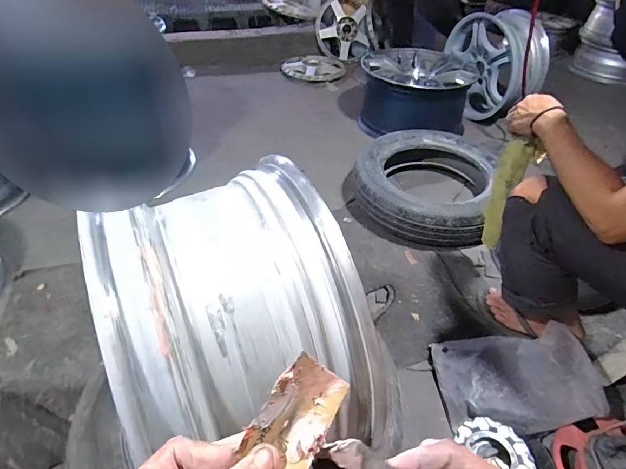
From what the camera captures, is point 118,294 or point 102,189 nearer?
point 118,294

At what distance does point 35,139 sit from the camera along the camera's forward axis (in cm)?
139.1

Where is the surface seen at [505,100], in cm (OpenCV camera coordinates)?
(80.0, -55.5, 155.7)

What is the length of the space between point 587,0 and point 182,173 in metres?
2.238

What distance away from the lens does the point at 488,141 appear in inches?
68.21

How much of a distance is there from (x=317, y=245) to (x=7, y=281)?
1.091m

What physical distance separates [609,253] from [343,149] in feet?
3.387

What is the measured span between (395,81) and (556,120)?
925mm

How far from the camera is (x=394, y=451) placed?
0.607 meters

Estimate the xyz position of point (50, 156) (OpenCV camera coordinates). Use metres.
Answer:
(-0.885, -0.264, 1.421)

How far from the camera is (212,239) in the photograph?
1.448 ft

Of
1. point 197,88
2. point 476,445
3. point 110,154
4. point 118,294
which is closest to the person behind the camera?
point 118,294

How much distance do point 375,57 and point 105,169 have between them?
1177mm

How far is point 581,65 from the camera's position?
2.047 metres

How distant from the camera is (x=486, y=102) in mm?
1678

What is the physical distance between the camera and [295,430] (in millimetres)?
249

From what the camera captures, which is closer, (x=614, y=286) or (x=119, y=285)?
(x=119, y=285)

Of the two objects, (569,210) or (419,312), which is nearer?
(569,210)

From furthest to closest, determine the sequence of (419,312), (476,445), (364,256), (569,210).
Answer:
(364,256)
(419,312)
(476,445)
(569,210)

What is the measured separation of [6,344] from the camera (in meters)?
0.957

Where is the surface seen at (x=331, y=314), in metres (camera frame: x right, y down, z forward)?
(0.021, 0.085, 0.416)

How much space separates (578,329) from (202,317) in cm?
83.8

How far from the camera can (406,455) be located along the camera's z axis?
0.872ft
